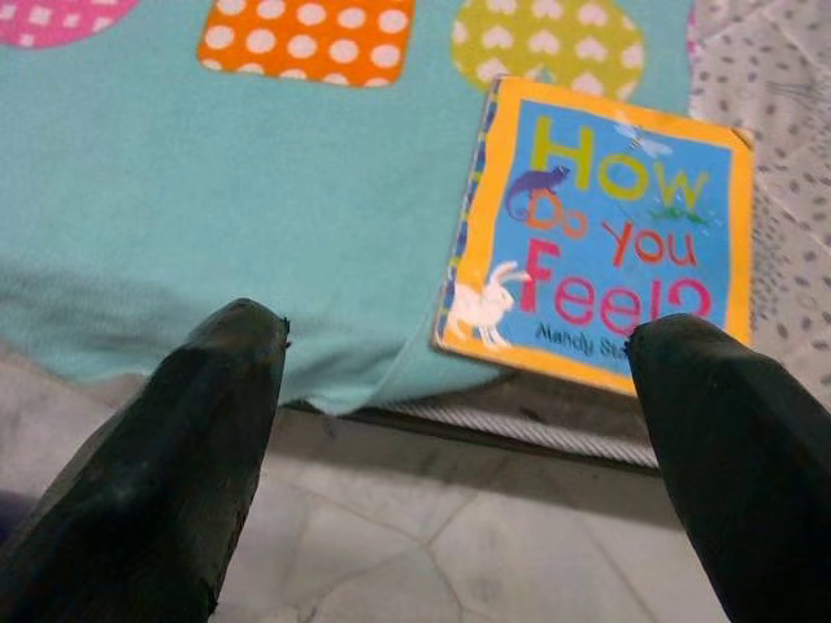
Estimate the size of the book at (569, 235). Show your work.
Real span ≈ 14.4 cm
Opposite edges: (463, 210), (748, 279)
Span in pixels = √((748 − 463)² + (279 − 210)²) = 293 px
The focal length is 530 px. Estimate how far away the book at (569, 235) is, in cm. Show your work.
Depth = focal length × real span ÷ span in pixels = 530 × 14.4 ÷ 293 = 26.0 cm
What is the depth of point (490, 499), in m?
0.659
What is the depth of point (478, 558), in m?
0.644
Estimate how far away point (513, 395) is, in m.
0.288
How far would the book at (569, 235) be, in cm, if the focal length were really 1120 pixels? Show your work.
Depth = focal length × real span ÷ span in pixels = 1120 × 14.4 ÷ 293 = 55.0 cm
